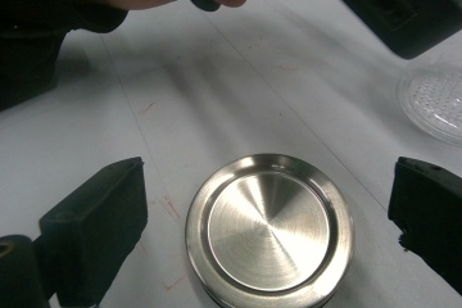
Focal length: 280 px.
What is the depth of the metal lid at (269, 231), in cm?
11.8
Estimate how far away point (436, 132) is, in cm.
16.1
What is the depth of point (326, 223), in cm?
11.7
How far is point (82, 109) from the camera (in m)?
0.197
